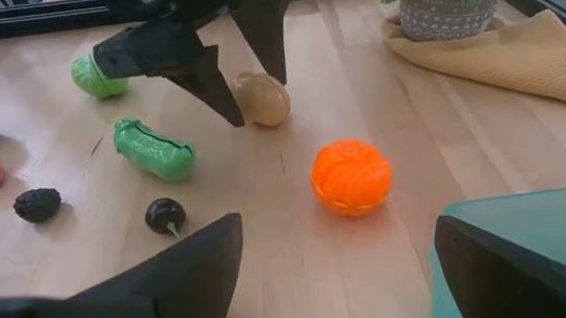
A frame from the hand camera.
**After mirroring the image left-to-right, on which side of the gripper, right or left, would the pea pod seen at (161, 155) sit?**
right

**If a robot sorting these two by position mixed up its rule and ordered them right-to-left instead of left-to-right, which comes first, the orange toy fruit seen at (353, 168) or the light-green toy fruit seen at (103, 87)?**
the orange toy fruit

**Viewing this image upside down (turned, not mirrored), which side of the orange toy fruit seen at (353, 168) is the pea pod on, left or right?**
right

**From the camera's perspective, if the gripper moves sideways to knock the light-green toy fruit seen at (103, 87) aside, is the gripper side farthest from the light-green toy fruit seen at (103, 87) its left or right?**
right

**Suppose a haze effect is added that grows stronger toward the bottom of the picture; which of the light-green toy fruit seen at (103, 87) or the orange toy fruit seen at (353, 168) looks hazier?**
the orange toy fruit

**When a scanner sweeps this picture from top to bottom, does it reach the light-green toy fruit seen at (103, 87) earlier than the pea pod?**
yes

